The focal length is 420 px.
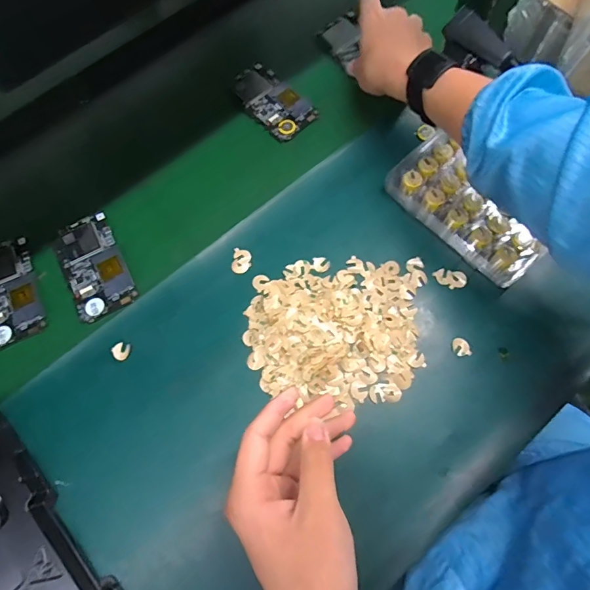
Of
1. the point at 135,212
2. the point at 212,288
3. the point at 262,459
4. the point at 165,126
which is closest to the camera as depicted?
the point at 262,459

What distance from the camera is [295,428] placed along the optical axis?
315 mm

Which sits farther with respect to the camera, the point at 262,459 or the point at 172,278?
the point at 172,278

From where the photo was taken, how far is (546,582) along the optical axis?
10.11 inches

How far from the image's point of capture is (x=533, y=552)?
293mm

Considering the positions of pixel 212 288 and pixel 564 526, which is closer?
pixel 564 526

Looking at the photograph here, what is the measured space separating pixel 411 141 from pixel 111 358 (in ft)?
1.38

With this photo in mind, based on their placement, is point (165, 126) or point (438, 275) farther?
point (165, 126)

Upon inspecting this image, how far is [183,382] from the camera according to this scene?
1.363 feet

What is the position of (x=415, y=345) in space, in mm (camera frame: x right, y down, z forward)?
(122, 50, 419)

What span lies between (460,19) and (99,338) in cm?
47.3

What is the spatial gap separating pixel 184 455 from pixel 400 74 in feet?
1.39

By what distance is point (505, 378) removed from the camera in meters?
0.41

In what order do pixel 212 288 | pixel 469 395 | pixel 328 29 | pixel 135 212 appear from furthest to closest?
pixel 328 29
pixel 135 212
pixel 212 288
pixel 469 395

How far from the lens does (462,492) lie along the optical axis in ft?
1.25

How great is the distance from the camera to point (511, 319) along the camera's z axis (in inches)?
17.18

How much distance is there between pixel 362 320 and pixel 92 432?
28.5 centimetres

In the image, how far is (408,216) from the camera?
467 millimetres

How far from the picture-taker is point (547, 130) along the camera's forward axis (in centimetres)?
29.9

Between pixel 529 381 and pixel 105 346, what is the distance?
42.6 cm

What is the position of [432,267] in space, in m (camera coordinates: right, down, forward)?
(0.149, -0.030, 0.449)

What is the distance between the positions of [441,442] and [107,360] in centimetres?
33.8

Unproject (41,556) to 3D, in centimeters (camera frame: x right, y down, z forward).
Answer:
(-21.6, 22.3, 35.6)
